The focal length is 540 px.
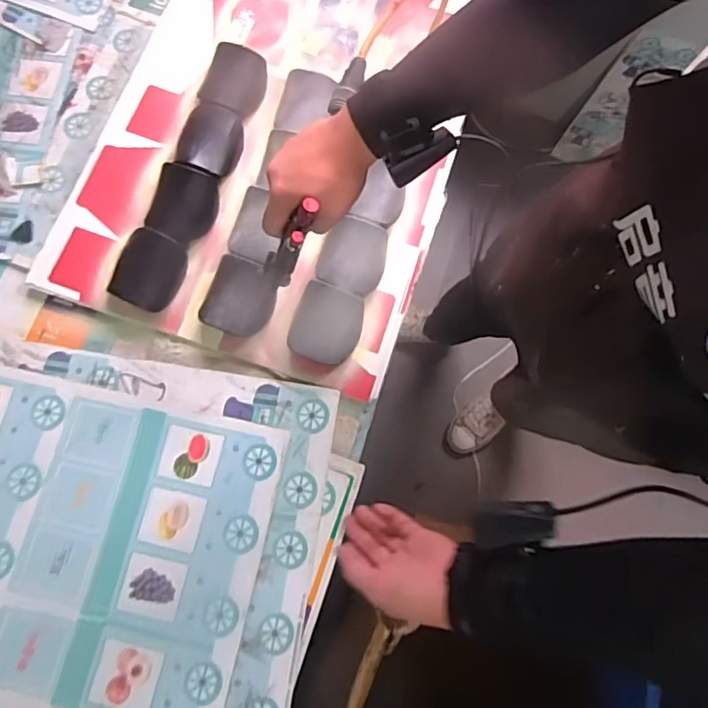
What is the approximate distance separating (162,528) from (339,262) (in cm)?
37.2

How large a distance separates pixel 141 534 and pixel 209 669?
161 mm

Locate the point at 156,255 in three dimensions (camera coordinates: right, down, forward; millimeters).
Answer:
(-248, -132, 675)

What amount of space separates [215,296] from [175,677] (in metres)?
0.421

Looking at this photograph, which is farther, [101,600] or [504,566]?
[101,600]

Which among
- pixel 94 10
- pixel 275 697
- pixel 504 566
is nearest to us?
pixel 504 566

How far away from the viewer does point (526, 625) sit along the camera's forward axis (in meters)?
0.502

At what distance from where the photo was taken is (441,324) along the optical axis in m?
1.350

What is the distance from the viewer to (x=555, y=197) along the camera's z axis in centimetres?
53.6

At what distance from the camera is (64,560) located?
68.6 centimetres

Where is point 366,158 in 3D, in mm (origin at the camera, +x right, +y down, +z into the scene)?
(13, -180, 461)

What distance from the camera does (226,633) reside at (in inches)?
26.68

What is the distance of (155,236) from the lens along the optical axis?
2.219ft

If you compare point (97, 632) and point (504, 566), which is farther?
point (97, 632)

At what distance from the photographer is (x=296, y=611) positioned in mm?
682

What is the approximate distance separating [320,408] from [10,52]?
691mm

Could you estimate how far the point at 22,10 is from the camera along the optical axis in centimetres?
74.4

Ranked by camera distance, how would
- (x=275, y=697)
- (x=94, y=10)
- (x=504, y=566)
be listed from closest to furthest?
(x=504, y=566)
(x=275, y=697)
(x=94, y=10)

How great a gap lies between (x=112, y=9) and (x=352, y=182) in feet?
1.954

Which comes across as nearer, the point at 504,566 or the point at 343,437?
the point at 504,566

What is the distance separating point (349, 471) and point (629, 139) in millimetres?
489

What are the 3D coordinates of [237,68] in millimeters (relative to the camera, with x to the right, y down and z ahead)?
(-160, -399, 687)

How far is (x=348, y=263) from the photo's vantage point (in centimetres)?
66.8
